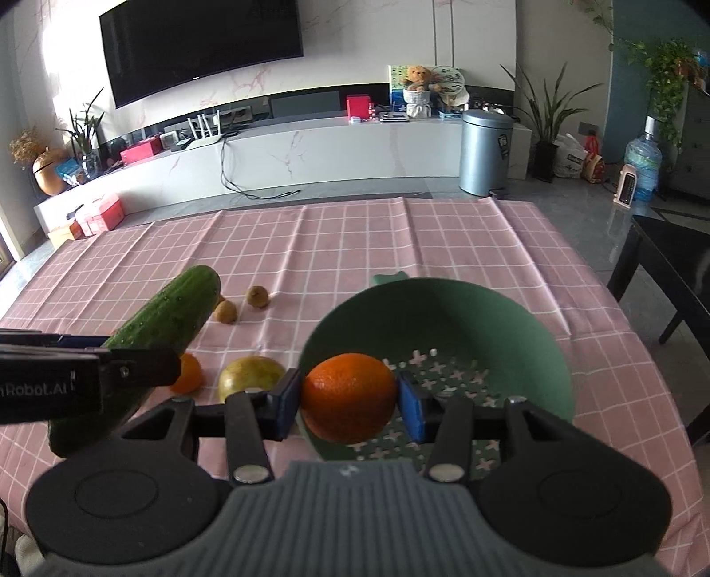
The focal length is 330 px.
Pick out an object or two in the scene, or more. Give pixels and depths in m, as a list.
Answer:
- yellow-green round fruit (250, 377): 0.250 m
- orange (350, 397): 0.121 m
- pink checked cloth (355, 239): 0.498 m
- green colander (523, 319): 0.256 m

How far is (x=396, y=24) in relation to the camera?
1.325m

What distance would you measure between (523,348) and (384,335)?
12.7cm

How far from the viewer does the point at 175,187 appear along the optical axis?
1.687 metres

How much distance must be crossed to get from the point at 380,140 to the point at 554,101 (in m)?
1.078

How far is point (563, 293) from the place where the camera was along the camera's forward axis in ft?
1.229

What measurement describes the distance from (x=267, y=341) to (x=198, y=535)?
0.322 metres

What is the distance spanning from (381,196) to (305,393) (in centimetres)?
152.0

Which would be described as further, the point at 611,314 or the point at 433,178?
the point at 433,178

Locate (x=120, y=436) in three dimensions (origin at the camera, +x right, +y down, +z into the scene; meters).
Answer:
(-0.056, 0.033, 0.062)

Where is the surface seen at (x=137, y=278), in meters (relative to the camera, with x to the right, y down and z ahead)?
(-0.360, -0.036, 0.482)

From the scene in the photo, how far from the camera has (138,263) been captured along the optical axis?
1.698ft

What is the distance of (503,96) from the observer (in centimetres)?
155.6

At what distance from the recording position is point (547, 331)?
235mm

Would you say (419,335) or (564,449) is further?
(419,335)

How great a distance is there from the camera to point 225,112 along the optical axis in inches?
64.67

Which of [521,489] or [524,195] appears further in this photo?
[524,195]

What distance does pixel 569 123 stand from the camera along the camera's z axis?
63.53 inches
